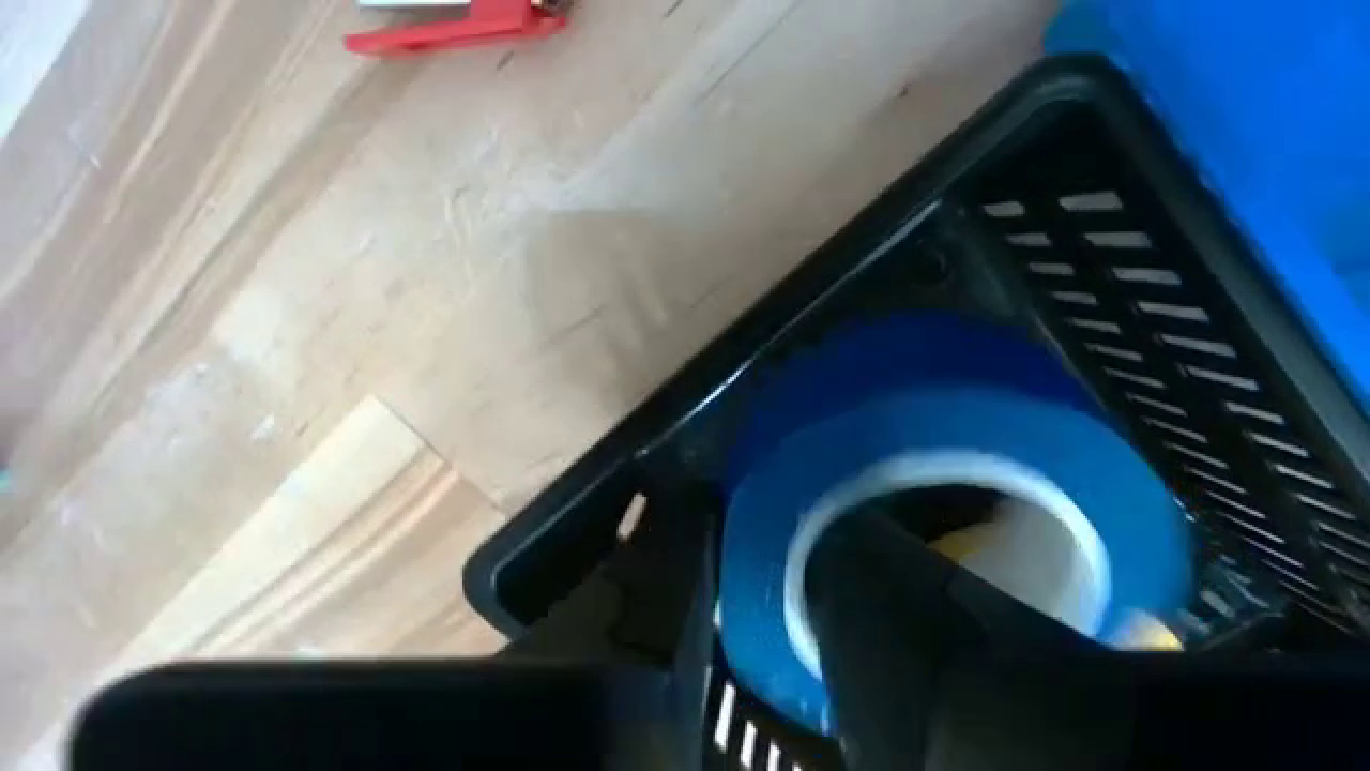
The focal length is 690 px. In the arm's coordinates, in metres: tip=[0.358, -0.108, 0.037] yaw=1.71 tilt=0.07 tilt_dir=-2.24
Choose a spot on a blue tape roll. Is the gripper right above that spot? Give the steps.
Blue tape roll: pixel (940, 472)
Where the gripper would land: (767, 502)
Gap right in the image: about 0.019 m
Gap up in the image: about 0.015 m
Image right, in the arm's axes = (cos(yaw), sin(yaw)) = (cos(1.71), sin(1.71)) = (-0.139, 0.990)
Image up, in the arm's axes = (-sin(yaw), cos(yaw)) = (-0.990, -0.139)
Move = gap right * image right + gap up * image up = 0.019 * (-0.139, 0.990) + 0.015 * (-0.990, -0.139) = (-0.017, 0.017) m
Goal = tip + move = (0.358, -0.108) + (-0.017, 0.017) = (0.341, -0.091) m
Length of the move = sqrt((-0.017)^2 + 0.017^2) = 0.024 m
Lined up (within 0.02 m)? 0.024 >= 0.02, so no
